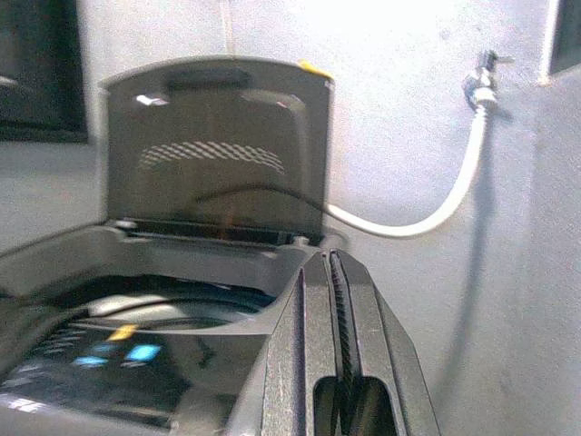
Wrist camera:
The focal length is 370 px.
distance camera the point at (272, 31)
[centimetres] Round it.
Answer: 70 cm
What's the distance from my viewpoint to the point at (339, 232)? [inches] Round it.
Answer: 26 in
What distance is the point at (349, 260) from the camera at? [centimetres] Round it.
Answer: 10 cm
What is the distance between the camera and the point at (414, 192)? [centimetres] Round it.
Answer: 67 cm
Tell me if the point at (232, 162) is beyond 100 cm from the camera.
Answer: no
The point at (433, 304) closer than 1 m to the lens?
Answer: yes
